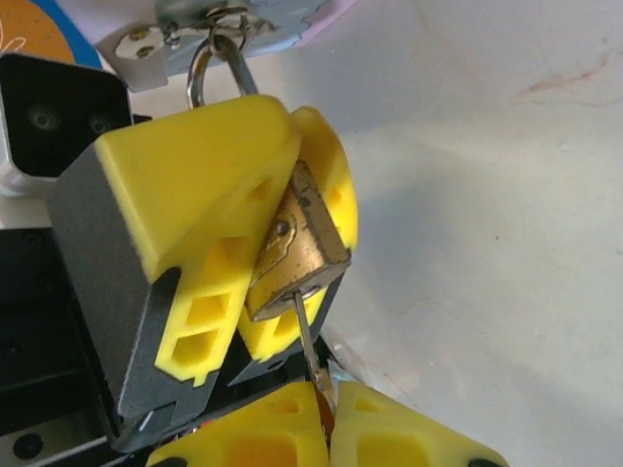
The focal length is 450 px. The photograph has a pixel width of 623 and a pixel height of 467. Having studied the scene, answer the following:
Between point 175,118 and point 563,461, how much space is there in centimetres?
12.2

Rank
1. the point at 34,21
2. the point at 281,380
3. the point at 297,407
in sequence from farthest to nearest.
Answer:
the point at 34,21 > the point at 281,380 > the point at 297,407

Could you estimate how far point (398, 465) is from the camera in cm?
7.2

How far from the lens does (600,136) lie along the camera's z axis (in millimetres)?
72

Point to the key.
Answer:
(308, 334)

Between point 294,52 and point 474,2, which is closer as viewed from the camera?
point 474,2

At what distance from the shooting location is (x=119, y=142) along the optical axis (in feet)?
0.290

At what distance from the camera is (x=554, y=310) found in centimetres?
9.6

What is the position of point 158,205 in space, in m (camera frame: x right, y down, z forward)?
(-0.028, -0.005, 0.082)

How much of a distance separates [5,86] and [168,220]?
0.099 metres

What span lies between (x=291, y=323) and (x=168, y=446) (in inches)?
2.25

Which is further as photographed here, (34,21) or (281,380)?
(34,21)

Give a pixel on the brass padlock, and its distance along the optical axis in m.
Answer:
(297, 250), 0.092 m

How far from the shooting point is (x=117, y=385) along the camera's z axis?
0.092m

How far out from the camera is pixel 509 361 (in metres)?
0.119

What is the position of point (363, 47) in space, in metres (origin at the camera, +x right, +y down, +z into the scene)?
(0.016, -0.058, 0.143)

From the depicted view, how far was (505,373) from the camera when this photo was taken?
0.405ft

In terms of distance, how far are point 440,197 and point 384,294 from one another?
0.270 ft

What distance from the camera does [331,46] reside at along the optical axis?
0.167 metres
